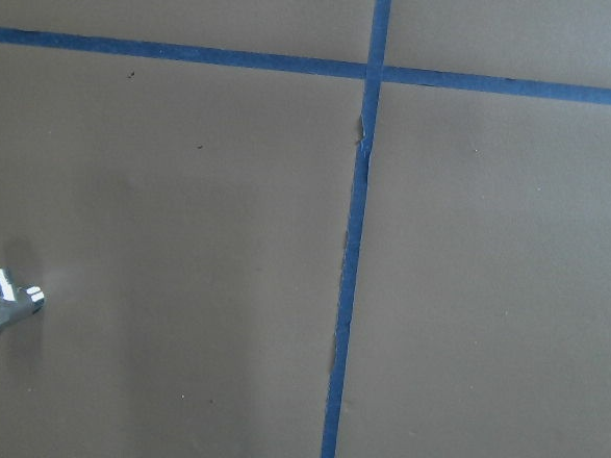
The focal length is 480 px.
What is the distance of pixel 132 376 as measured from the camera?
13.41 inches

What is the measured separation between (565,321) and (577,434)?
0.083 metres

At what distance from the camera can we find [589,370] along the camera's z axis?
1.101ft

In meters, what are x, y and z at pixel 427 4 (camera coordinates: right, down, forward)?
(0.079, -0.145, 0.310)

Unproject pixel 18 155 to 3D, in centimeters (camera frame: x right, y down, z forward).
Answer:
(-19.5, -5.0, 32.4)

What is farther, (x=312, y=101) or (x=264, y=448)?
(x=264, y=448)

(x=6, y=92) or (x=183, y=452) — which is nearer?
(x=6, y=92)

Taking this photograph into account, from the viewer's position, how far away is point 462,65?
313 millimetres

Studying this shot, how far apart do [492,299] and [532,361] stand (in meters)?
0.053

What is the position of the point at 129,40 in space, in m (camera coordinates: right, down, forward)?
(-0.116, -0.125, 0.315)

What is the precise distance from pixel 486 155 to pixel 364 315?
0.135 meters

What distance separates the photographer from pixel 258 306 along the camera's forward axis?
334 mm

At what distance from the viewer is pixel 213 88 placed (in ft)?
1.042

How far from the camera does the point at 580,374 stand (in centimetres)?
33.6

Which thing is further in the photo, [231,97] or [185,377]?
[185,377]

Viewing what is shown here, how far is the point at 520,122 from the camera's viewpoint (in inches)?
12.48

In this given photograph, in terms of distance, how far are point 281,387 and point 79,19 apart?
0.931 ft

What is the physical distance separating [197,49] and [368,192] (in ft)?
0.484

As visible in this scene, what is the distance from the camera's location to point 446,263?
0.328 metres

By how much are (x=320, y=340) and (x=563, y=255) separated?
175 mm

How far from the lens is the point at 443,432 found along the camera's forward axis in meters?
0.342
